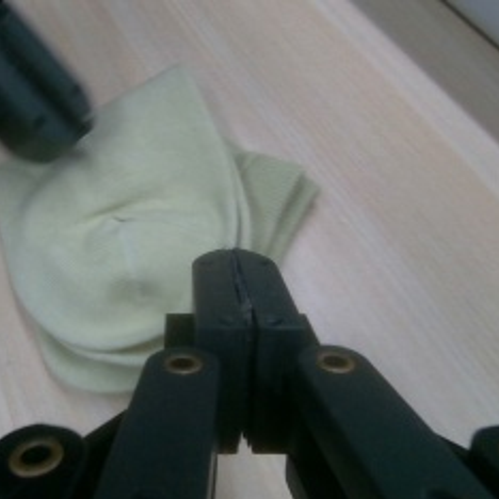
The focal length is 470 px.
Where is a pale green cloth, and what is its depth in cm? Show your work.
Location: (158, 197)
Opposite edges: (26, 313), (222, 139)
Span in pixels = √((222 - 26)² + (313 - 139)²) = 262 px
True span ≈ 8.8 cm
Depth = focal length × true span / span in pixels = 470 × 8.8 / 262 = 15.8 cm
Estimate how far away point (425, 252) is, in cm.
15.2
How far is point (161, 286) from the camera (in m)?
0.138
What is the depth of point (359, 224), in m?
0.158
